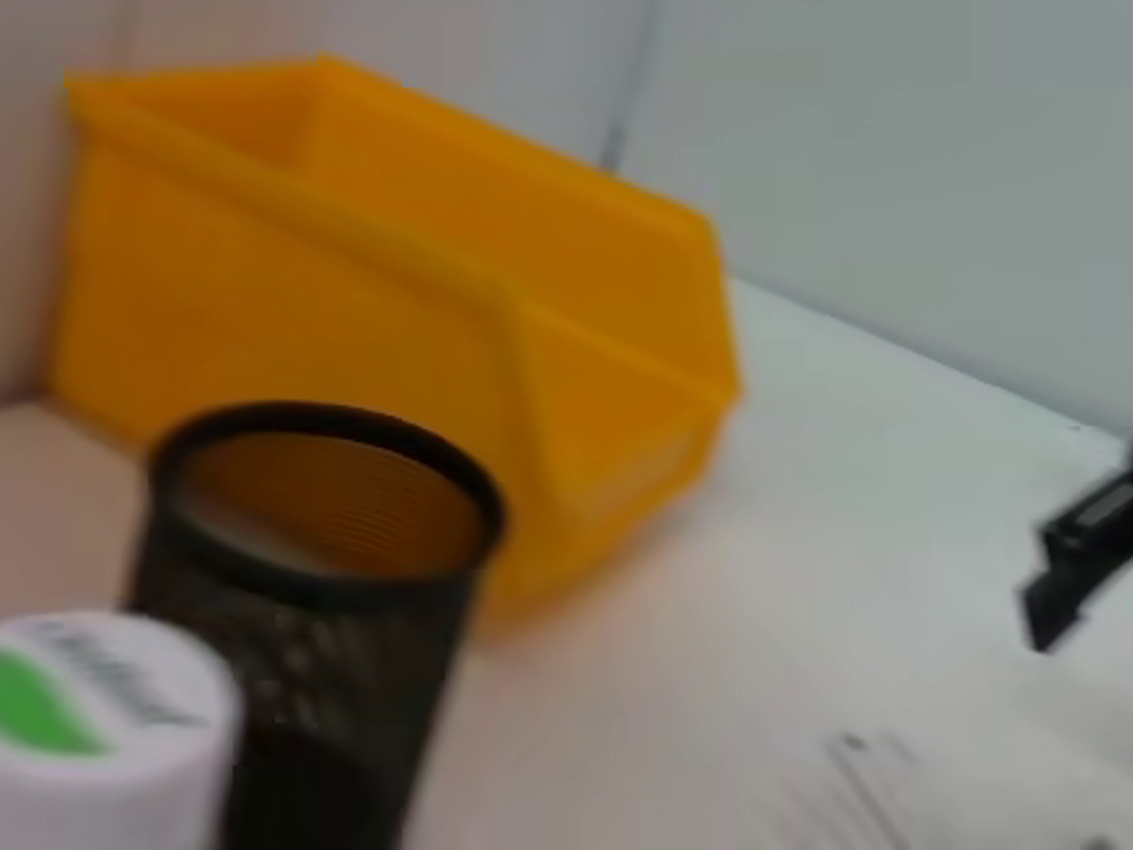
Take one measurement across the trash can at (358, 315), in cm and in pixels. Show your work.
True span ≈ 24.3 cm
Endpoints: (71, 185), (702, 472)
Apparent span = √((702 - 71)² + (472 - 185)²) = 693 px
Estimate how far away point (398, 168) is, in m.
0.645
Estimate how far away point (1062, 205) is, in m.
0.880
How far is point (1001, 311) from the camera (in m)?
0.900
